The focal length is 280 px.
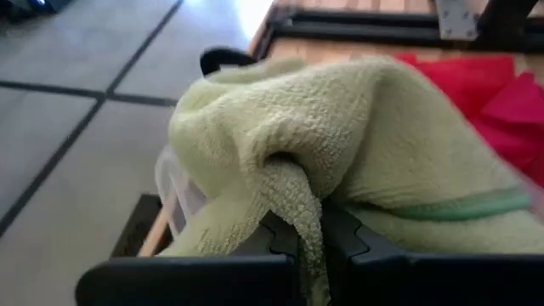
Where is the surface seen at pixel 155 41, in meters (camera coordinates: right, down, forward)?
(-0.968, -0.927, 2.216)

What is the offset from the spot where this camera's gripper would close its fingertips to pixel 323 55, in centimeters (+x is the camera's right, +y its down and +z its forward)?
(7.8, -19.9, 38.7)

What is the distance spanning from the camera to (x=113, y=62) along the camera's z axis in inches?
82.87

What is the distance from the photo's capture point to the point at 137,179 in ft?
4.59

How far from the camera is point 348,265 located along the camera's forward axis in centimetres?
5.7

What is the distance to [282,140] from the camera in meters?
0.08

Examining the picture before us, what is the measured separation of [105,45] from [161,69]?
2.469 feet

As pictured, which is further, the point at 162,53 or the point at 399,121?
the point at 162,53

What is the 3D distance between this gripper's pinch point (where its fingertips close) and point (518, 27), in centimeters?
52.6

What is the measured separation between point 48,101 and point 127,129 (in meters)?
0.79

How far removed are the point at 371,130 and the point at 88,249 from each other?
1457 mm

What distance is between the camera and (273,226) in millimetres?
73

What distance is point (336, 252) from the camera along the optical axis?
65 mm

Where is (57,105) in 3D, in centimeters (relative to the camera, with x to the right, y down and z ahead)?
(-148.4, -34.0, 186.0)

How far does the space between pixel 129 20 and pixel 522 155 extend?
9.844 ft

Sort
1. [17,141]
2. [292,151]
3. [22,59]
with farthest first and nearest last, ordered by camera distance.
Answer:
[22,59] > [17,141] > [292,151]

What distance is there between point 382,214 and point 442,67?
14.71 inches

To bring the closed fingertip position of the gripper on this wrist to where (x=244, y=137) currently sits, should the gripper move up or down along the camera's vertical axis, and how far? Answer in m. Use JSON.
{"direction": "up", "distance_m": 0.025}

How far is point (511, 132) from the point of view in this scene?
31.1 cm

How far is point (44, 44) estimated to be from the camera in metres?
2.43

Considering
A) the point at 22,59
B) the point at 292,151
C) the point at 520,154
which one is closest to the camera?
the point at 292,151

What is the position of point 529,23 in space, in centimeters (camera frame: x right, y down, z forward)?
(40.1, -20.8, 43.0)

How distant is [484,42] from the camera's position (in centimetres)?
44.9

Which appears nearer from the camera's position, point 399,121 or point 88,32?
point 399,121

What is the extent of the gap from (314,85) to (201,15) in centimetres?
266.5

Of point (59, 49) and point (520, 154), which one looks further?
point (59, 49)

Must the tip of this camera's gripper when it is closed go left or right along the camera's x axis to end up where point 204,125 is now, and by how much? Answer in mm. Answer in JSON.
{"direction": "left", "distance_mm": 37}
